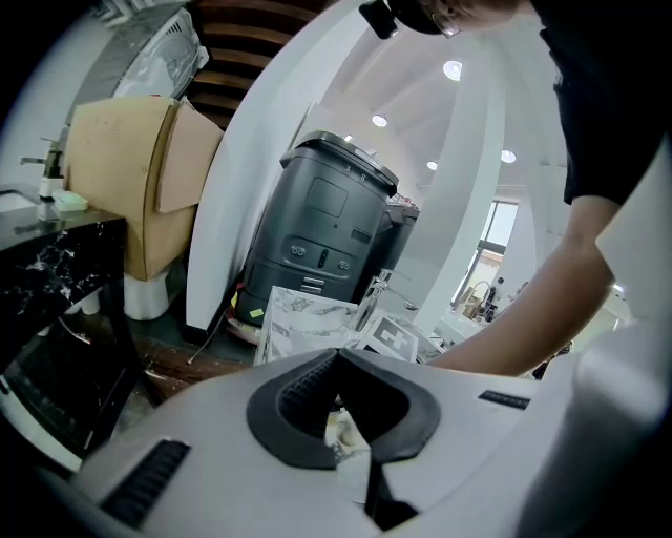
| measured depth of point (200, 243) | 44.8 centimetres. |
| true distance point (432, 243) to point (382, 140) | 371.6 centimetres. |
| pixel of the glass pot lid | Not found. |
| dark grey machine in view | Yes. |
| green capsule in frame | No. |
